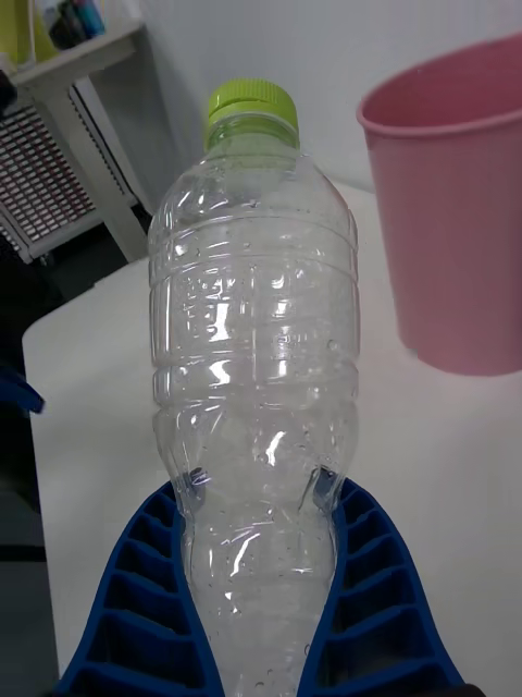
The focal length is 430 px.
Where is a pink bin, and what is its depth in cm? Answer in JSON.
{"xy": [457, 229], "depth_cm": 28.8}
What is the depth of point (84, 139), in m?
1.284
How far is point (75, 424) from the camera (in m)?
0.511
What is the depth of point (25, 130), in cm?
273.8
